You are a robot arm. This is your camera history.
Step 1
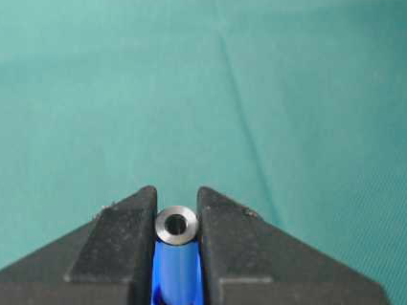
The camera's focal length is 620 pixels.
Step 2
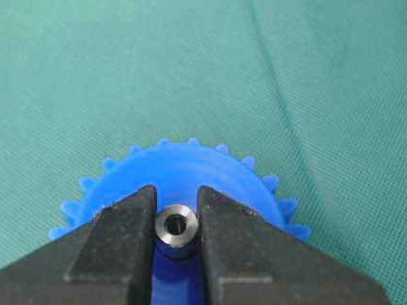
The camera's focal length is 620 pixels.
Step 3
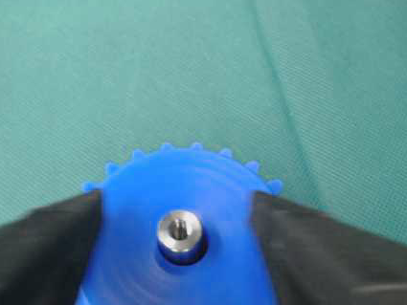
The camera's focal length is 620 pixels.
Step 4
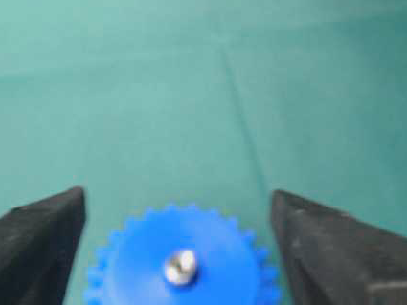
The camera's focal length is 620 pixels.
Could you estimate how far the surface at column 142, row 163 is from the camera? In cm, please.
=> 32.0
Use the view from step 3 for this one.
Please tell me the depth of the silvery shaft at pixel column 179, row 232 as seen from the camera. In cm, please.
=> 16.5
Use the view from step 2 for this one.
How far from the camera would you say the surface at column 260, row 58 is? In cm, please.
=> 25.4
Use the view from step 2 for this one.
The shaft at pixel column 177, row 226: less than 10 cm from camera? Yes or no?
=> No
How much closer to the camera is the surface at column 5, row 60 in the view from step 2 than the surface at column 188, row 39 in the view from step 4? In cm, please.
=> 12.0
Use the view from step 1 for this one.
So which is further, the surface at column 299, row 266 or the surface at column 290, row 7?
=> surface at column 290, row 7
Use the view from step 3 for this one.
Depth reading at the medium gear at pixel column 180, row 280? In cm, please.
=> 16.1
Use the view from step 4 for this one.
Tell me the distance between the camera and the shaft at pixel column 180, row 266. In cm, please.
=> 23.6
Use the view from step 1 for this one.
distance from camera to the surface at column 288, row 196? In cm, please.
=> 27.6
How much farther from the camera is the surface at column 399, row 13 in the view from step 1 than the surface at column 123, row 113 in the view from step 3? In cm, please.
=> 10.3
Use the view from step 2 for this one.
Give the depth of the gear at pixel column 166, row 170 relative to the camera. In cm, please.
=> 17.9
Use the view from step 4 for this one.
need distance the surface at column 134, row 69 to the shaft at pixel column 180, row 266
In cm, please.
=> 15.3
